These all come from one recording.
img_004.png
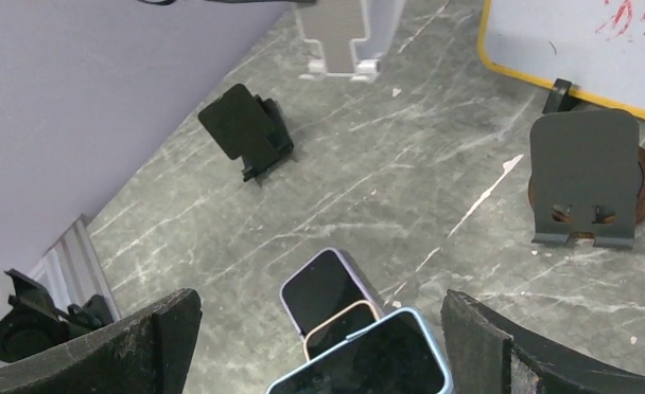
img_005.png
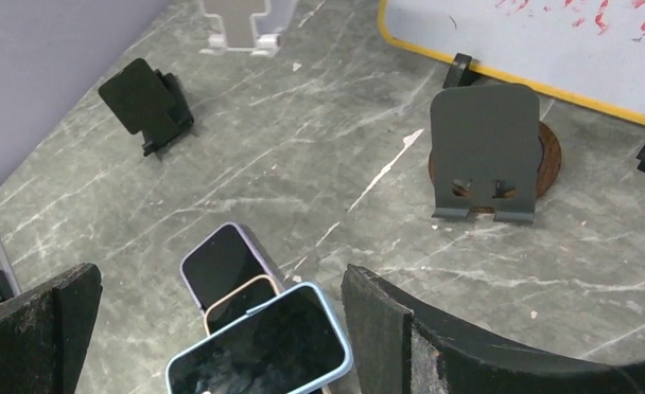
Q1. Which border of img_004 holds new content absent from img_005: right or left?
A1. left

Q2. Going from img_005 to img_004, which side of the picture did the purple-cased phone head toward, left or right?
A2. right

